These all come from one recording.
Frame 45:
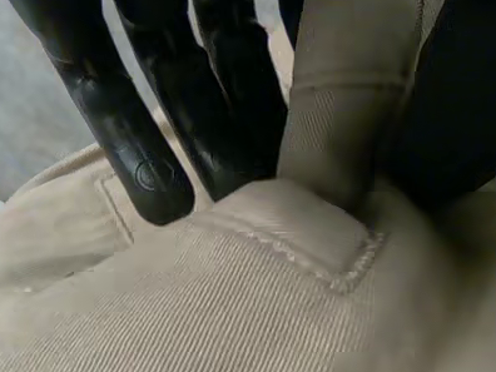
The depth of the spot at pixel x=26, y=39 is 52.2 centimetres.
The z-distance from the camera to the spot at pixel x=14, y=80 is 53.0 centimetres.
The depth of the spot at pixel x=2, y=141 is 54.0 centimetres.
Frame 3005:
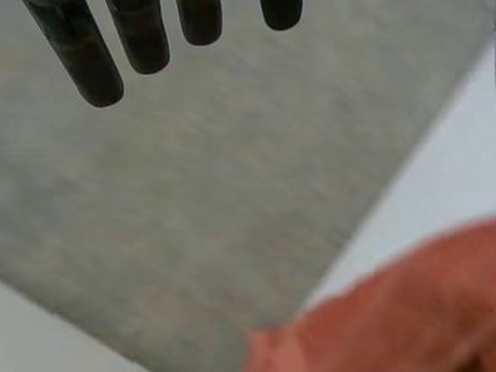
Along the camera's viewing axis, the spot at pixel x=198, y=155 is 53.0 centimetres out.
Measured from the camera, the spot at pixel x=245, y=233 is 54.1 centimetres away.
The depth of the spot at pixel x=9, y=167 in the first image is 54.4 centimetres.
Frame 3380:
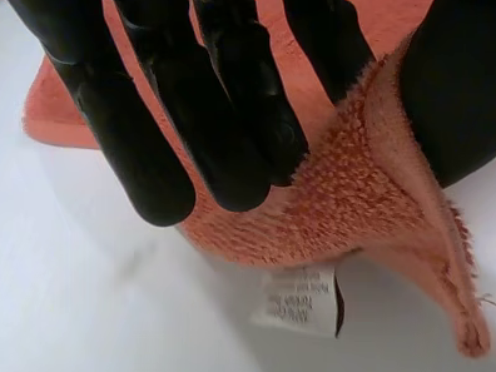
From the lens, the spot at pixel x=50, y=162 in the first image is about 54.1 centimetres away.
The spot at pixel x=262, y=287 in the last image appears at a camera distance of 21.0 centimetres.
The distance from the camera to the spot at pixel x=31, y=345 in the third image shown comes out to 26.4 centimetres.
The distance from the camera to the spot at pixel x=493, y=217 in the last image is 17.4 centimetres.
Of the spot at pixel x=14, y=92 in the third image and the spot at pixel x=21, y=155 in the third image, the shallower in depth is the spot at pixel x=21, y=155 in the third image.
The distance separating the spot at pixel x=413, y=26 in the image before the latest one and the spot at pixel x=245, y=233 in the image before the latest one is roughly 30.0 centimetres.
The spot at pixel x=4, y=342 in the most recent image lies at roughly 27.6 centimetres from the camera.
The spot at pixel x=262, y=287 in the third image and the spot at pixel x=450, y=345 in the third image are 8.1 centimetres apart.
